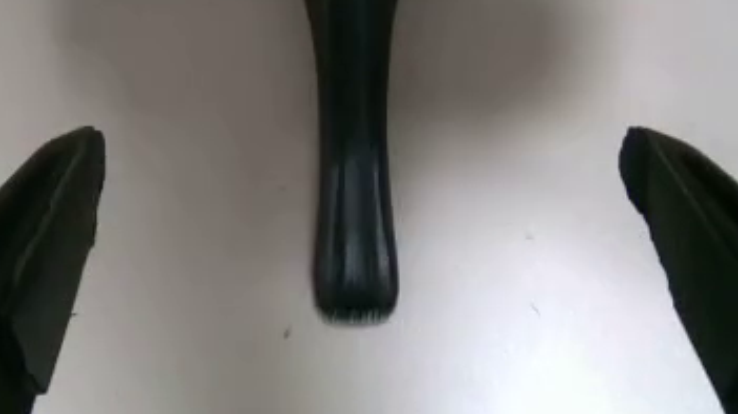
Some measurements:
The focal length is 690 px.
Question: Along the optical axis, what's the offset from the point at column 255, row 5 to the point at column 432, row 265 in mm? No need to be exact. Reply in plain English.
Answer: 28 millimetres behind.

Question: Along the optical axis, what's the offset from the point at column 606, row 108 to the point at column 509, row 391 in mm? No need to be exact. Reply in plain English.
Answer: 29 millimetres behind.

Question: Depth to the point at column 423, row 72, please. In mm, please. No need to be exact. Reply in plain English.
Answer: The point at column 423, row 72 sits about 182 millimetres away.

